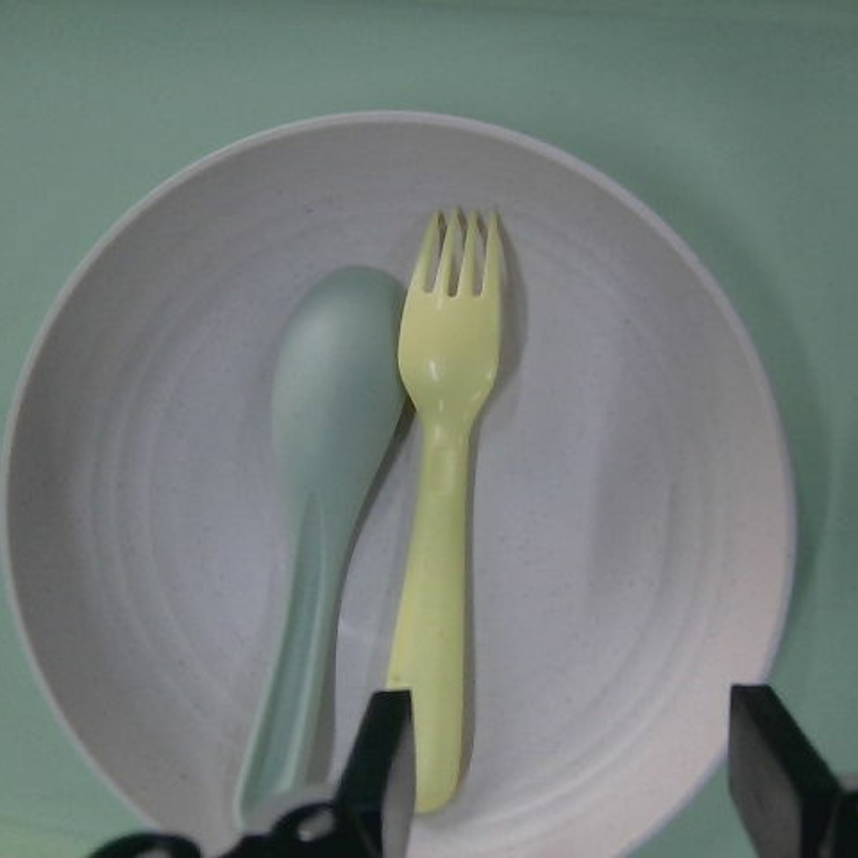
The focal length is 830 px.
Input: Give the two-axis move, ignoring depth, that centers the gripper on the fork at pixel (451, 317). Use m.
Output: 0.027 meters left; 0.081 meters up
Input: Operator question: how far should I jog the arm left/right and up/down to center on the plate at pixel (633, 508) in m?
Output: 0.020 meters right; 0.032 meters up
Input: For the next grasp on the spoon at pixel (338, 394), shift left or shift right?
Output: Left
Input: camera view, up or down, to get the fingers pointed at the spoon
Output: Up
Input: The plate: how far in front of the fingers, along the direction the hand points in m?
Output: 0.060 meters
